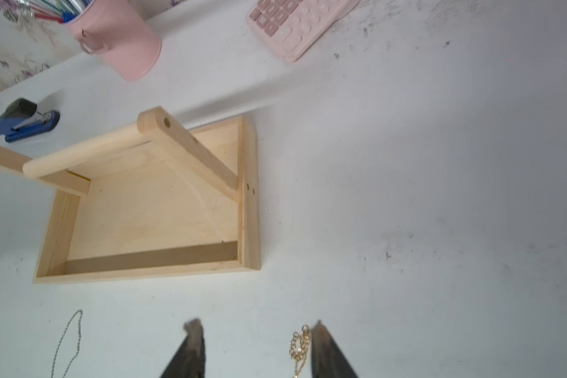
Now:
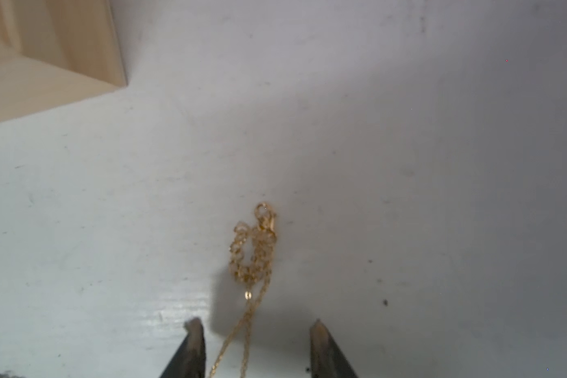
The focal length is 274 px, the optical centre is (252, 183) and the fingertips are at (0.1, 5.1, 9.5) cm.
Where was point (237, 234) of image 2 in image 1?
[293, 337]
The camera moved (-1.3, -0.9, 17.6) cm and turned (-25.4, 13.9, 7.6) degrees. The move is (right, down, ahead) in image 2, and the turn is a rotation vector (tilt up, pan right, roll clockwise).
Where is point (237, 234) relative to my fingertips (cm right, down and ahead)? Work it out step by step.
In image 1: (293, 337)
Lens distortion: small, but non-square pixels can throw off triangulation
Estimated depth ≈ 9.9 cm
Right of the camera = (x - centre x) × depth / focal length = (237 - 252) × 9.9 / 274 = -0.5 cm
Down from the camera = (y - centre y) × depth / focal length = (234 - 183) × 9.9 / 274 = 1.8 cm
Offset = (right, down, depth) - fingertips = (-0.5, 1.8, 9.9) - (0.1, 5.1, 9.5) = (-0.6, -3.3, 0.4) cm
Is that point where the fingertips would close? no
